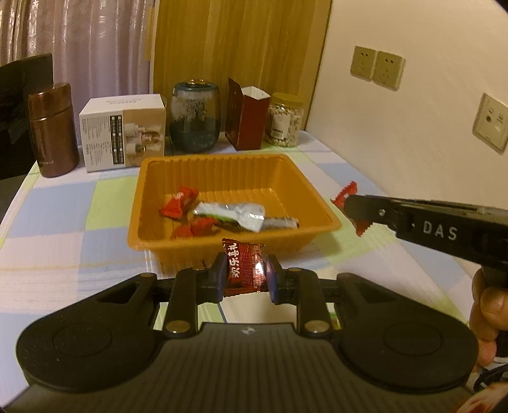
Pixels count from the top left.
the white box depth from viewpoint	41.5 cm
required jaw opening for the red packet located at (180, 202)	3.2 cm
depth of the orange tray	46.4 cm
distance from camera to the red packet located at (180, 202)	36.4 cm
